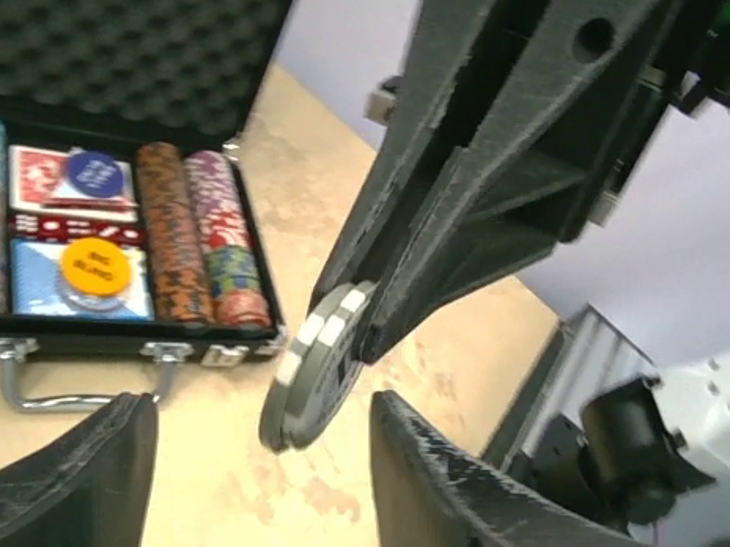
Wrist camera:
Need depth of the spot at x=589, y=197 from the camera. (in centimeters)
Close to 18.4 cm.

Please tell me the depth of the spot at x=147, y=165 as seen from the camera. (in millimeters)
Around 541 mm.

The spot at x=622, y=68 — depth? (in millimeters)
Somewhere near 161 mm.

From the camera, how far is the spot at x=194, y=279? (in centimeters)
Maybe 48.5 cm.

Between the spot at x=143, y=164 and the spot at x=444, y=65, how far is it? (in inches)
Just about 17.5 in.

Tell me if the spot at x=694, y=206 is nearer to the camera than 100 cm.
yes

